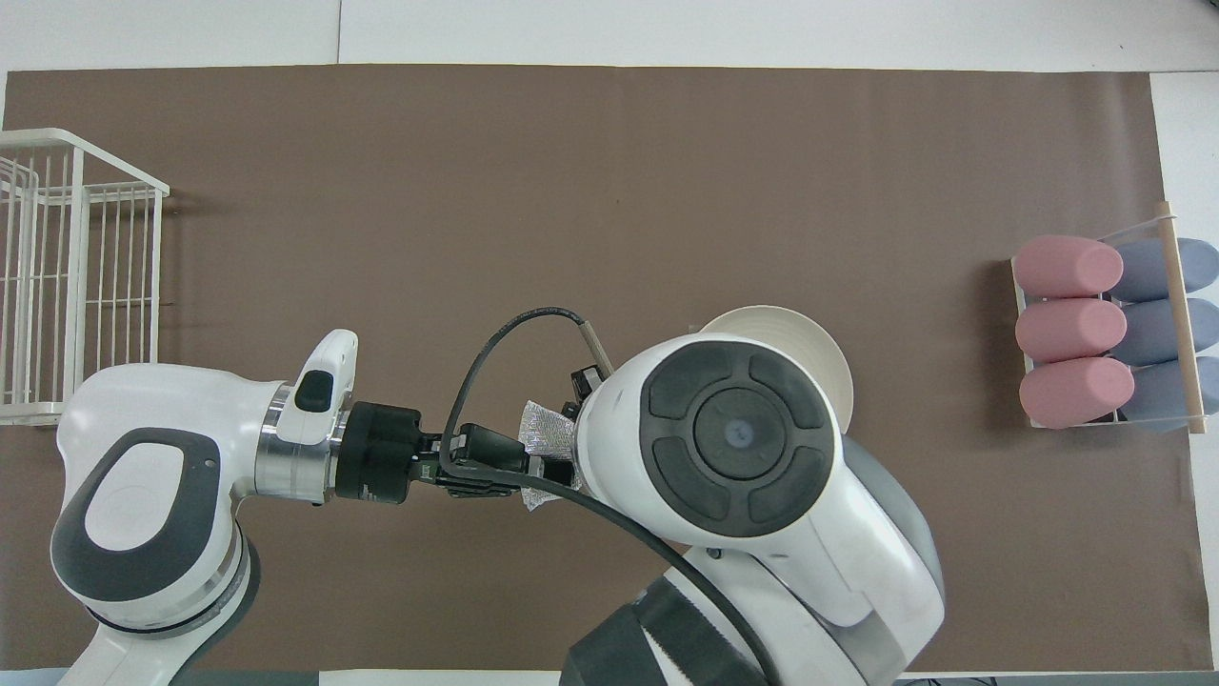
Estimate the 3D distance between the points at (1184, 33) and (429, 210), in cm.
107.6
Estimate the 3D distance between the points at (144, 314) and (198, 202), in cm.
16.5
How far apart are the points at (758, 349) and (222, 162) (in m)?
0.900
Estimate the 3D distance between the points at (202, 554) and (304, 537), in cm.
44.0
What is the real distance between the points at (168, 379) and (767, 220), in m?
0.697
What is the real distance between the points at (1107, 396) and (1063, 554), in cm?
25.0
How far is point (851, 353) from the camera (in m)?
0.848
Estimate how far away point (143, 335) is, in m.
0.846
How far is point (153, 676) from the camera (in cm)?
45.7
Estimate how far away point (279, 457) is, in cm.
45.9
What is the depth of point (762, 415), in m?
0.226
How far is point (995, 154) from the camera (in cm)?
88.5
